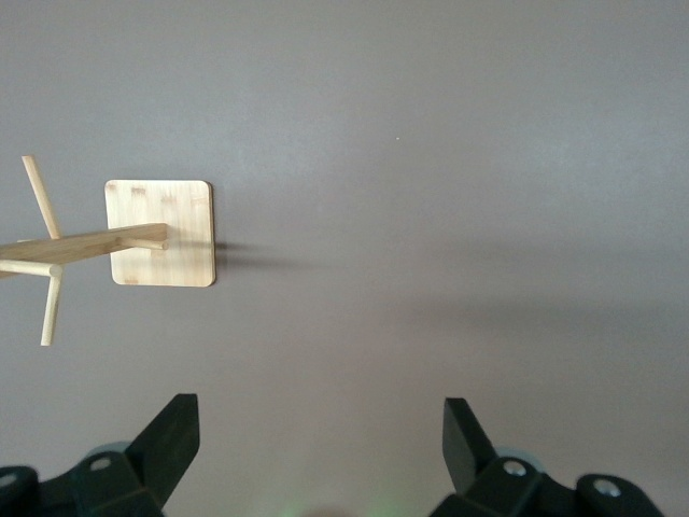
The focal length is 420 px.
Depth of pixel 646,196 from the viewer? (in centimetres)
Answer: 59.0 cm.
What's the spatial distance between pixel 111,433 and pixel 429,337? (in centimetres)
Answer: 55.4 cm.
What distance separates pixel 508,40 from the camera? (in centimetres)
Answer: 56.5 cm.
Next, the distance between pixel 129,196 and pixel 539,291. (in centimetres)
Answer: 62.7 cm.
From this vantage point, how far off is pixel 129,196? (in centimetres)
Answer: 61.7 cm.
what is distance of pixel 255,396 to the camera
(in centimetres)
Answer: 67.3 cm.
